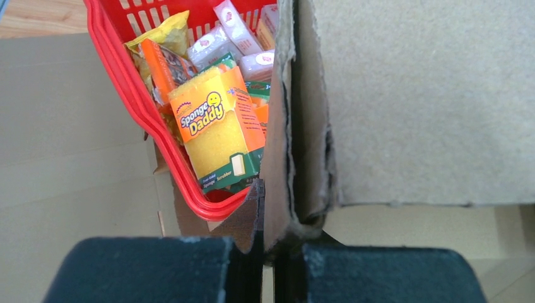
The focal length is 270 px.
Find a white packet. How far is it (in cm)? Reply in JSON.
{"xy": [214, 44], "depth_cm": 40.5}
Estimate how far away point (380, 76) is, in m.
0.063
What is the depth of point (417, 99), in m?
0.061
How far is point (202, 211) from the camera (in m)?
0.214
